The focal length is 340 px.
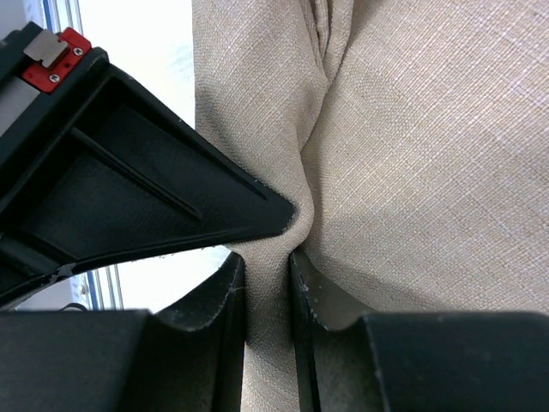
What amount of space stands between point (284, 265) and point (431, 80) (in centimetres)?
8.1

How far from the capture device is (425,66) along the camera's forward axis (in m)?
0.10

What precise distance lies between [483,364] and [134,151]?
0.11 metres

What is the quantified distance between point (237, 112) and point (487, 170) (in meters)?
0.08

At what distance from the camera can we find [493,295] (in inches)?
3.93

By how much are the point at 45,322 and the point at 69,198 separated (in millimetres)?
82

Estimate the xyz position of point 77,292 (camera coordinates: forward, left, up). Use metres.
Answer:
(0.362, 0.213, -0.093)

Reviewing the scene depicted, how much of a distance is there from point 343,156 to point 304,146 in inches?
0.72

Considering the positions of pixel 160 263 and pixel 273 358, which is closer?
pixel 273 358

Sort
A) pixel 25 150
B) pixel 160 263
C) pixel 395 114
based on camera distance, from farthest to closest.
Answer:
1. pixel 160 263
2. pixel 395 114
3. pixel 25 150

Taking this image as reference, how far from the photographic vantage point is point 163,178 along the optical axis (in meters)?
0.11

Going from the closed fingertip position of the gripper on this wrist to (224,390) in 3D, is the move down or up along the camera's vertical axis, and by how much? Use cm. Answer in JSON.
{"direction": "down", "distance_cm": 2.6}

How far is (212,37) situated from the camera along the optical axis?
116mm

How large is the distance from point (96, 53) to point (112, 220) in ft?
0.16

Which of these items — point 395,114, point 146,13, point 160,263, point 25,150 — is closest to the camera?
point 25,150

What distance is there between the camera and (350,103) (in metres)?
0.12

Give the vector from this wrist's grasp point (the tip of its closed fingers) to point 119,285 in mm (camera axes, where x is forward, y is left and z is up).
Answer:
(148, 135, -49)

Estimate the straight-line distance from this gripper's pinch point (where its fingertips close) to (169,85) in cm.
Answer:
12.3

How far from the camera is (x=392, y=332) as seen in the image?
3.6 cm

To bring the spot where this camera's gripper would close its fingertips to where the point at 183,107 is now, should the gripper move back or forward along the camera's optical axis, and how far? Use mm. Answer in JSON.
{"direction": "forward", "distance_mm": 46}

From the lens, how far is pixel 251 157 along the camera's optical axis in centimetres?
12.4

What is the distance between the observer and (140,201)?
11.1 centimetres

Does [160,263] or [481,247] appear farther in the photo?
[160,263]

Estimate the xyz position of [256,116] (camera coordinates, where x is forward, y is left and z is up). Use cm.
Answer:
(11.8, 0.6, 3.2)

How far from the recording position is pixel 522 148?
0.09m

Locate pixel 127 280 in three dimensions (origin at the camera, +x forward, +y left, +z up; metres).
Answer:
(0.284, 0.124, -0.063)

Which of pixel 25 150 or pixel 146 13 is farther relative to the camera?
pixel 146 13
